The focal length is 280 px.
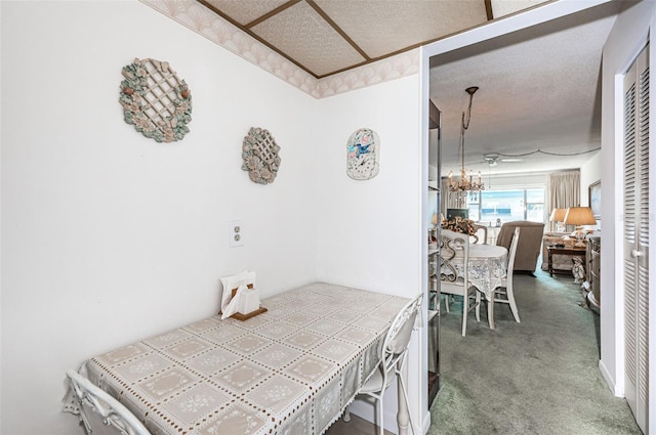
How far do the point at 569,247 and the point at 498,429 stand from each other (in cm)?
472

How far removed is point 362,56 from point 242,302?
1.57m

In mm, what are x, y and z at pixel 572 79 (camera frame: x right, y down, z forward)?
(2091, -1183, 2395)

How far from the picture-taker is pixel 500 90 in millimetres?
2613

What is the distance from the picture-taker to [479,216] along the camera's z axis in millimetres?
8906

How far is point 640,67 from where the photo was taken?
1.51m

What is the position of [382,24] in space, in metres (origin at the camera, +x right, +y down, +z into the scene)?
(0.28, -0.97, 1.41)

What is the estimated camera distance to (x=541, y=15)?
129cm

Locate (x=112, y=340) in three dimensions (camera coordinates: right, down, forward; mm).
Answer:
(-796, 454, 1033)

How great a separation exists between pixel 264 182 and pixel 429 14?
1187mm

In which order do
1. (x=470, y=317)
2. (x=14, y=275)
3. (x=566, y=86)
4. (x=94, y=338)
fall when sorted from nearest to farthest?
(x=14, y=275)
(x=94, y=338)
(x=566, y=86)
(x=470, y=317)

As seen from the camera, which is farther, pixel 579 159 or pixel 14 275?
pixel 579 159

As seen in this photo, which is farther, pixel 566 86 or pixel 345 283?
pixel 566 86

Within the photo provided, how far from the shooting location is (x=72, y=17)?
3.12 ft

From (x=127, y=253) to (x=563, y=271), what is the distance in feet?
22.1

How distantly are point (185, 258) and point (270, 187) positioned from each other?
2.09ft

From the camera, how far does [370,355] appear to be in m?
1.12

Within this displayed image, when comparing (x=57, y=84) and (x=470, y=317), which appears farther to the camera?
(x=470, y=317)

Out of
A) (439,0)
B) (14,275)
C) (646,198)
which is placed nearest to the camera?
(14,275)

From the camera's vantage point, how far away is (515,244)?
10.5 ft

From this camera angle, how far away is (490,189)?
8.62 m

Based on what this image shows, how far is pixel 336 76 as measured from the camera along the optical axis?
193cm

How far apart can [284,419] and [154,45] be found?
1.43 m
